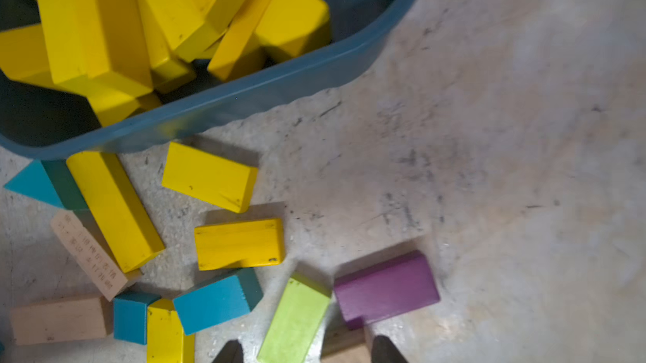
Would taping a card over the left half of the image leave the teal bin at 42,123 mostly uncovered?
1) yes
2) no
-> 2) no
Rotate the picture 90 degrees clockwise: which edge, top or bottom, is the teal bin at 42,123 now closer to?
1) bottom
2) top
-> 2) top
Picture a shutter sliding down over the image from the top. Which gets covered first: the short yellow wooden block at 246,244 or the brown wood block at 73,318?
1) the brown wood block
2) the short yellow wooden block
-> 2) the short yellow wooden block
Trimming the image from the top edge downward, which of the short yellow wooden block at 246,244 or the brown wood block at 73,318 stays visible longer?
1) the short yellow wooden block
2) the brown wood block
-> 2) the brown wood block
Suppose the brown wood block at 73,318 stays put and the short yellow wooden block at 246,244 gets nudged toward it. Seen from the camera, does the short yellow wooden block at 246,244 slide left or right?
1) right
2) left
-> 2) left
